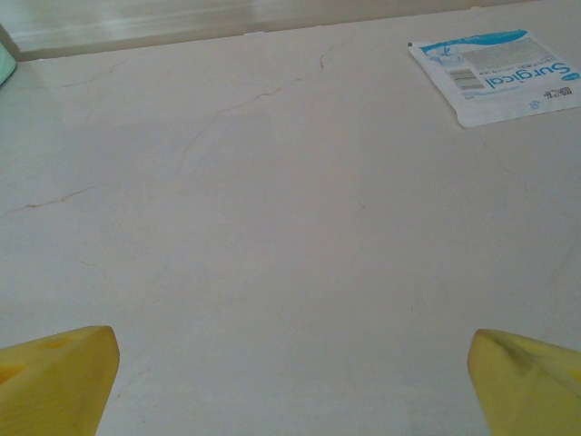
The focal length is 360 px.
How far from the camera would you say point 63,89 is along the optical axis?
0.35 metres

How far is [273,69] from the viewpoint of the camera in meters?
0.32

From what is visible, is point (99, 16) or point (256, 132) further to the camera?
point (99, 16)

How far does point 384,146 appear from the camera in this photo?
9.17 inches

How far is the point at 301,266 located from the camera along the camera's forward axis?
18.6 cm

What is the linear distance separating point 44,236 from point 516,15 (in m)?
0.42

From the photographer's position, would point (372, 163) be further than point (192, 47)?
No

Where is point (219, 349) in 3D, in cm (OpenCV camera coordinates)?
(-3.2, 6.1, 16.5)

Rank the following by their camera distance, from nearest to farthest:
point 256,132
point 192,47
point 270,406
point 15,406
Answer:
point 15,406 < point 270,406 < point 256,132 < point 192,47

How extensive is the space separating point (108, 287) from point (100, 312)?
0.049 feet

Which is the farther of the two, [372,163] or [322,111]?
[322,111]

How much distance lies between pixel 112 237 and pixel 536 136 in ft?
0.89

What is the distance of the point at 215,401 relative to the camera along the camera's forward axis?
0.494ft

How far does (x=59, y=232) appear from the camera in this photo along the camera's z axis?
227 mm

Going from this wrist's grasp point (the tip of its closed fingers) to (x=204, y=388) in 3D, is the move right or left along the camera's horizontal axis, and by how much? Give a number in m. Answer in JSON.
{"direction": "left", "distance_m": 0.038}

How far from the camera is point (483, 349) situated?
0.291ft

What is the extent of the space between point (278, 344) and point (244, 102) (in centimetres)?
20.1

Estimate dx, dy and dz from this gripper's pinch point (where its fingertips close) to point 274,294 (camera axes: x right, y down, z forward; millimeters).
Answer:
(-8, 5, 84)

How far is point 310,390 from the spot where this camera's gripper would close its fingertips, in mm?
67

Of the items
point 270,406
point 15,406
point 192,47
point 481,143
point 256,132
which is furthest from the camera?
point 192,47

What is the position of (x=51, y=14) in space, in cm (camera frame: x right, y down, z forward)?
(-27.2, -23.3, 40.5)

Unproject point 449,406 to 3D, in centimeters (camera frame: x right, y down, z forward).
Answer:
(6.3, 7.4, 13.8)

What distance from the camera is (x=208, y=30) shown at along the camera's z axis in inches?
15.87

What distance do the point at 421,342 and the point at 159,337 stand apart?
0.12 m

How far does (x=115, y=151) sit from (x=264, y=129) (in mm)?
117

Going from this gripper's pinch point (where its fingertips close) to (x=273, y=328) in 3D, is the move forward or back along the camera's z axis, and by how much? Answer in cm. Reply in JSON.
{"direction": "forward", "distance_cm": 7.3}

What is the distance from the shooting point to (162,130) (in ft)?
0.93
